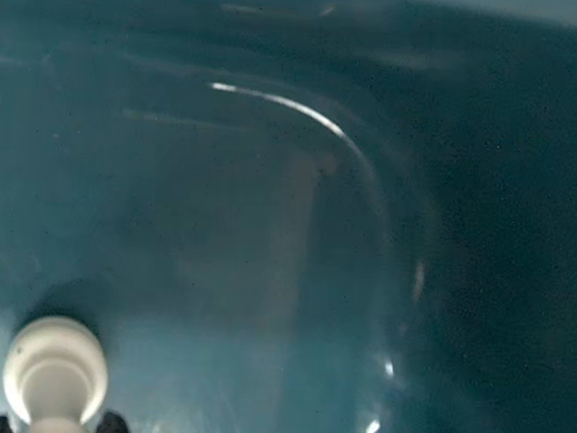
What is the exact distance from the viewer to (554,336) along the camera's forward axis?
0.114 metres

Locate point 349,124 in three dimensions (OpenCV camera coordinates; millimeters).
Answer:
(10, -16, 120)

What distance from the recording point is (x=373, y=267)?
133mm

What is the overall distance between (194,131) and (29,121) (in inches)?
1.23

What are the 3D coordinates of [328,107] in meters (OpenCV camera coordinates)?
(0.006, -0.019, 0.118)

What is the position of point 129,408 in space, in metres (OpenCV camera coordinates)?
(-0.032, 0.037, 0.126)

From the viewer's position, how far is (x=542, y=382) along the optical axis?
0.383 feet

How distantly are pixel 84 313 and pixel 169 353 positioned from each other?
0.019 meters

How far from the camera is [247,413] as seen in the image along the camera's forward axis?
13.4cm

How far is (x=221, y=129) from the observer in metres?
0.115

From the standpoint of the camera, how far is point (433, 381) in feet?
0.447

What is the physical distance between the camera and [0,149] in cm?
10.1

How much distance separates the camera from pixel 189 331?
125 mm

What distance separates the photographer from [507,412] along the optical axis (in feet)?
0.405
